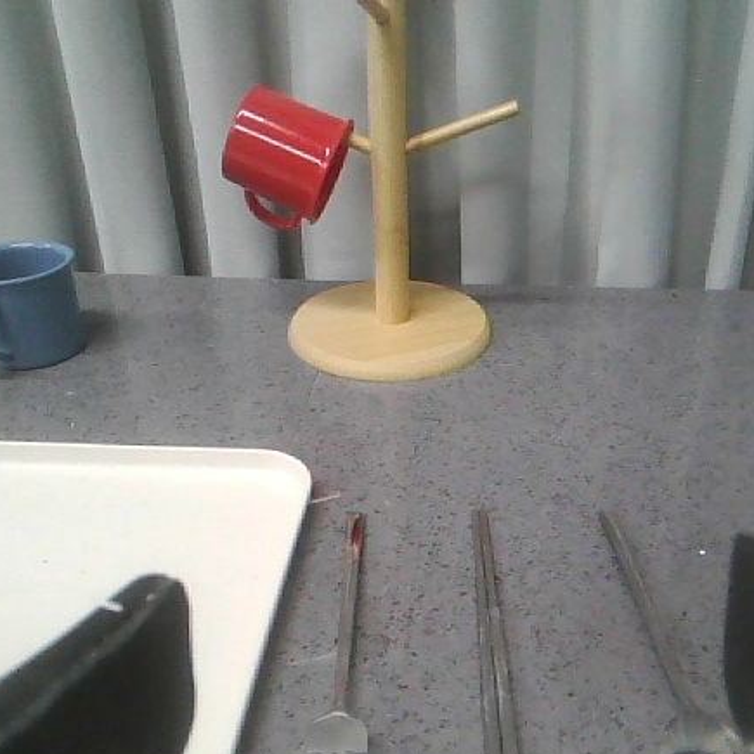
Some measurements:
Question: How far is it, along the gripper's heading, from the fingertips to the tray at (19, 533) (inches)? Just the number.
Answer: 11.2

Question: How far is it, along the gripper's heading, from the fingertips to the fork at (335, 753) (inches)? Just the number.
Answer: 6.4

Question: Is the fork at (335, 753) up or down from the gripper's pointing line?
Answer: down

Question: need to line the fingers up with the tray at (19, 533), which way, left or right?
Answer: left

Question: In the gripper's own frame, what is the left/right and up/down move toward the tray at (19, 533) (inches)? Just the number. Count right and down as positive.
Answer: -8.7, 5.8

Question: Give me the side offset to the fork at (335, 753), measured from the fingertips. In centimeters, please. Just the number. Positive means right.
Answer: -4.7

